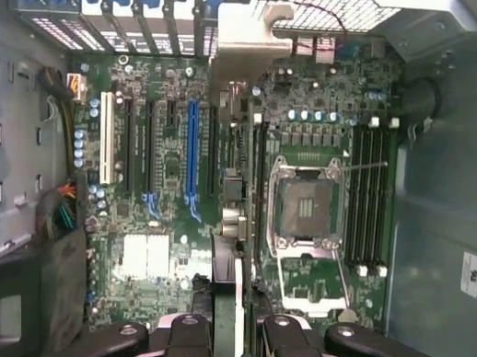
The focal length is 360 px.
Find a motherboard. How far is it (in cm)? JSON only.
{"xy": [164, 155], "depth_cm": 35.5}
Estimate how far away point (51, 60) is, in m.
0.310
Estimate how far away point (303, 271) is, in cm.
37.1
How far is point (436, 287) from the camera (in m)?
0.297
